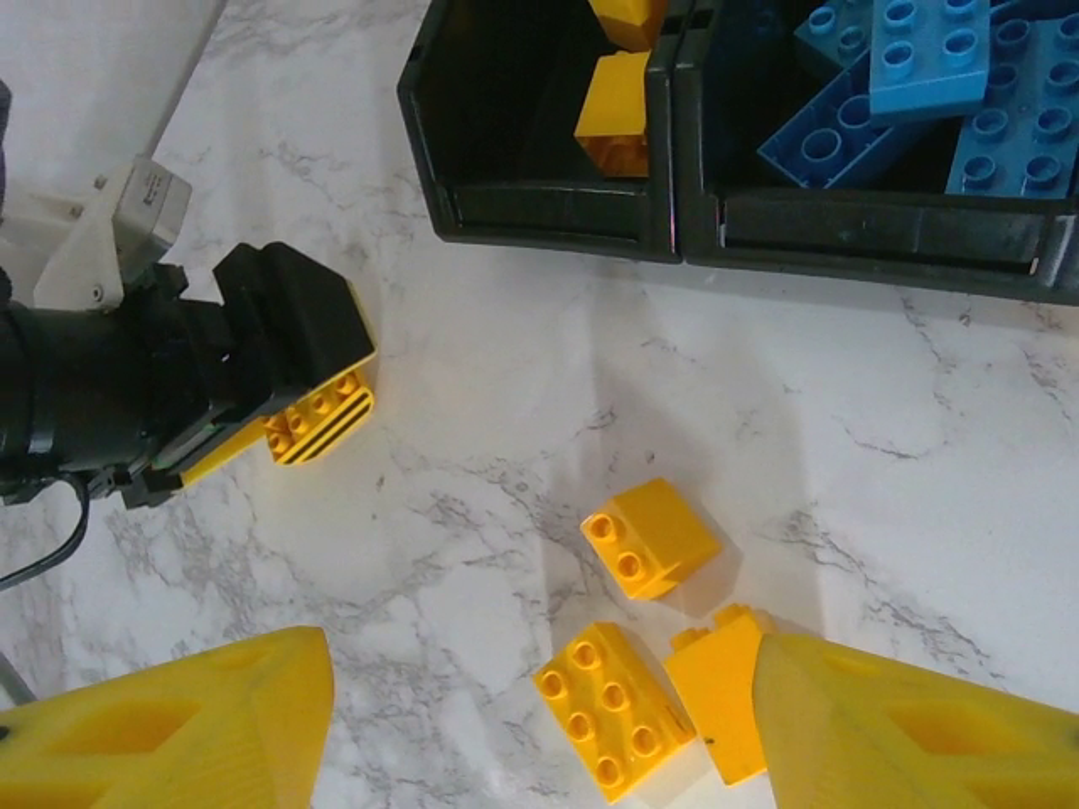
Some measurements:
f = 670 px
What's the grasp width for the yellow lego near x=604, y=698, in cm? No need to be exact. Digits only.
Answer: 5
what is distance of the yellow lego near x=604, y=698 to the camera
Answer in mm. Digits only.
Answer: 217
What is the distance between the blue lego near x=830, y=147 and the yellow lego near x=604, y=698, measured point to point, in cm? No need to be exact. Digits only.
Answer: 21
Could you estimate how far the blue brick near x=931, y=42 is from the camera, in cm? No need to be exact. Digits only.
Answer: 20
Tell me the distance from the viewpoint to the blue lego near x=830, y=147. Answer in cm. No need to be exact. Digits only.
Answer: 23
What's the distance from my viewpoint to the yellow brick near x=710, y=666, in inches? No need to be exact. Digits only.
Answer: 8
